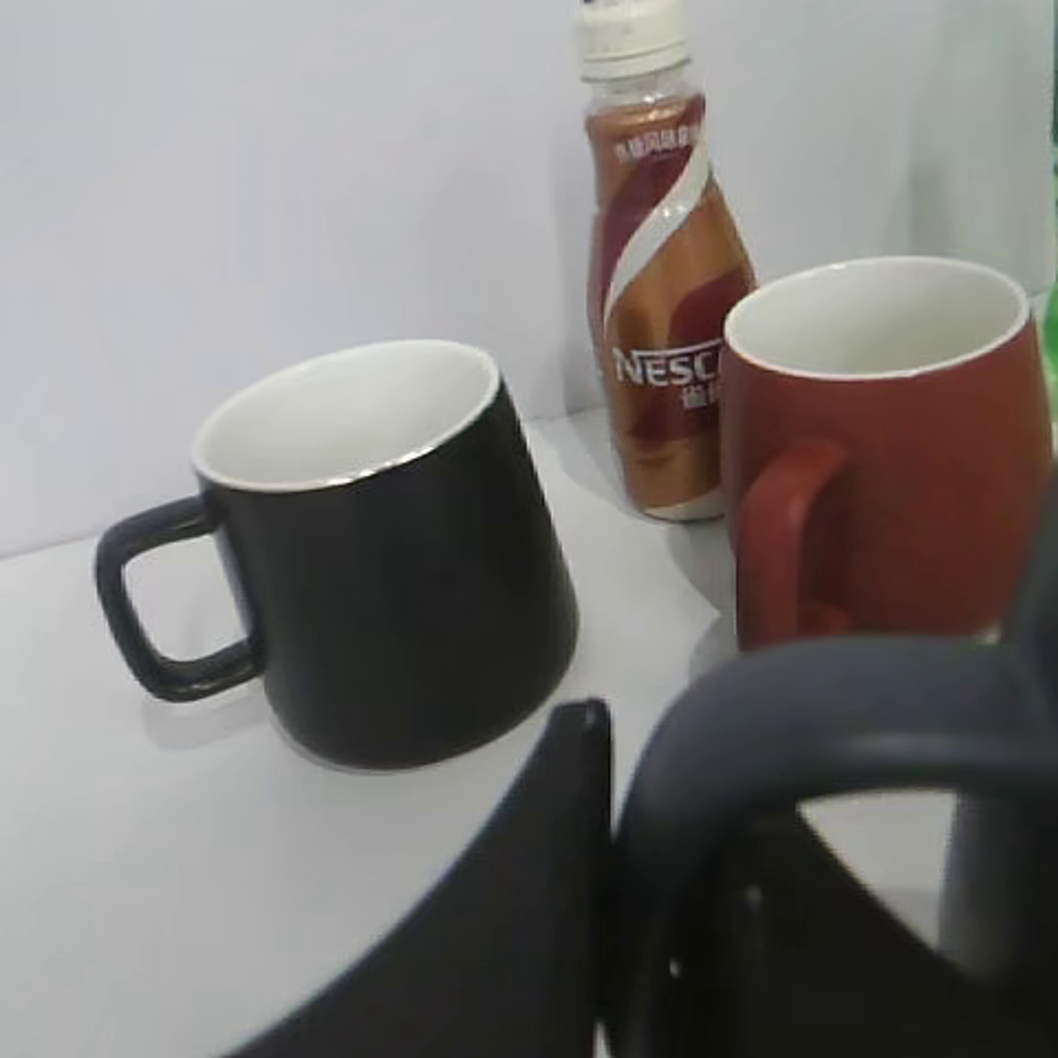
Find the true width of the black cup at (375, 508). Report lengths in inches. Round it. The breadth of the black cup at (375, 508) is about 4 inches.
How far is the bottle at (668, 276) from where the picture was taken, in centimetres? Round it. From where the picture was taken, the bottle at (668, 276) is about 32 centimetres away.
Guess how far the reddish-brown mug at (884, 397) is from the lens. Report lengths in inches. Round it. The reddish-brown mug at (884, 397) has a depth from the camera of 10 inches.
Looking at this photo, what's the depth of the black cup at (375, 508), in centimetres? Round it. In camera coordinates, the black cup at (375, 508) has a depth of 25 centimetres.
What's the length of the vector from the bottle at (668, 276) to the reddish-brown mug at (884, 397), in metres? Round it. The real-world distance between the bottle at (668, 276) and the reddish-brown mug at (884, 397) is approximately 0.10 metres.
